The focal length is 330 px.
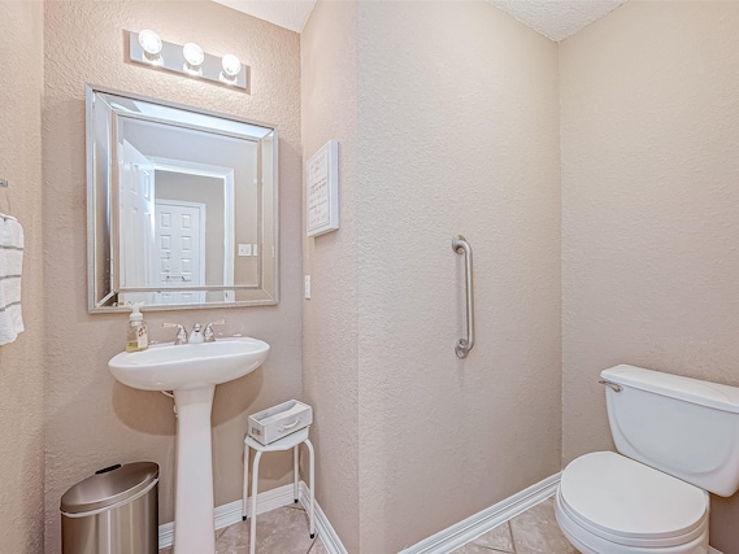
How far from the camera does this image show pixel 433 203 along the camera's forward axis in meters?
1.36

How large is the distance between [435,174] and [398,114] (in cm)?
28

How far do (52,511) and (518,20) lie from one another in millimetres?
2984

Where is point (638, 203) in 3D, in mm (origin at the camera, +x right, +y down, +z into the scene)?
(1236, -340, 1532)

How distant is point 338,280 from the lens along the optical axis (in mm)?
1342

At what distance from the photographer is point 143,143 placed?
56.1 inches

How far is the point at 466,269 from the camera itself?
137 cm

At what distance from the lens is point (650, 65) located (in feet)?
4.90

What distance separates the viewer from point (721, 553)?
4.38ft

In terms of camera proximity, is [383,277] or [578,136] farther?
[578,136]

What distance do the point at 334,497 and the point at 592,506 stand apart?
3.11ft

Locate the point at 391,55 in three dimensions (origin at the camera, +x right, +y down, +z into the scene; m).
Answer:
(0.08, -0.85, 1.26)

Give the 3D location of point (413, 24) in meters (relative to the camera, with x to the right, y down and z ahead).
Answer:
(0.18, -1.01, 1.32)

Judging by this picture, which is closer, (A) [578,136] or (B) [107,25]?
(B) [107,25]

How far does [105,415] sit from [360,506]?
3.61 ft

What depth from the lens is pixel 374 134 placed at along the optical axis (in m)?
1.22

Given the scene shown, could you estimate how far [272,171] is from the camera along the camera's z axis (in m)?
1.66

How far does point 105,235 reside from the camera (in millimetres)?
1349

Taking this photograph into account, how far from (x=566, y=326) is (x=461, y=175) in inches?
41.1

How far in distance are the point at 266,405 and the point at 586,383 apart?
1.65 meters

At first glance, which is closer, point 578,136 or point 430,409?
point 430,409
